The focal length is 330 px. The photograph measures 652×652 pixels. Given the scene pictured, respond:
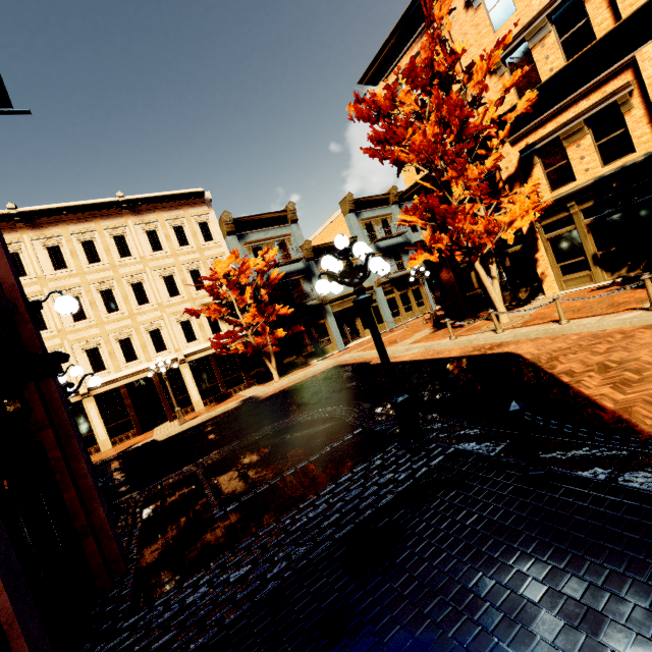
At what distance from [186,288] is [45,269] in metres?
7.10

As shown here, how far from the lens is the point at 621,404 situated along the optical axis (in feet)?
15.4

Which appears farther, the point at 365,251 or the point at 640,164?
the point at 640,164

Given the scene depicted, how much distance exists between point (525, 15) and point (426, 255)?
9.81 meters

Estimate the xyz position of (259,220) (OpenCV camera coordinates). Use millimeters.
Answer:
(-4676, -7389, 22844)

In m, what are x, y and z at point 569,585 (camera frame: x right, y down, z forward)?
(1.83, 1.94, 2.44)

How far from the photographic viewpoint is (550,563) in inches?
105

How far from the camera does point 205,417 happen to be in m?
16.5

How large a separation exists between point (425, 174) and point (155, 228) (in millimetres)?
16411

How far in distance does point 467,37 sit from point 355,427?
17.2 metres

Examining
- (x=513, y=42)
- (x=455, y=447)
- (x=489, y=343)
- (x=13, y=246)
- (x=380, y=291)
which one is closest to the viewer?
(x=455, y=447)

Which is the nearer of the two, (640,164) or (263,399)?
(640,164)

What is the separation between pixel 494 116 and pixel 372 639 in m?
15.2

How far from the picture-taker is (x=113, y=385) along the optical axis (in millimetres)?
18094

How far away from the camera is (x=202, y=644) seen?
123 inches

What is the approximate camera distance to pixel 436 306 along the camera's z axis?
31.0 meters

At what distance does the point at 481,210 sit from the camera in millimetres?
12820

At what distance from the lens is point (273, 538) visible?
4.31 metres

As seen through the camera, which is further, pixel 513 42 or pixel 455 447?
pixel 513 42

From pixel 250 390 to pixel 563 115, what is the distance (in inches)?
787

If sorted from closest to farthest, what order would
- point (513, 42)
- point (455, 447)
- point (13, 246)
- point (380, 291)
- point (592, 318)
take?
point (455, 447)
point (592, 318)
point (513, 42)
point (13, 246)
point (380, 291)

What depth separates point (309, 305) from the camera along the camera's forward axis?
930 inches

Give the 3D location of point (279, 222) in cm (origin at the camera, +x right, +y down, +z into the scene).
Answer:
(-341, -760, 2395)
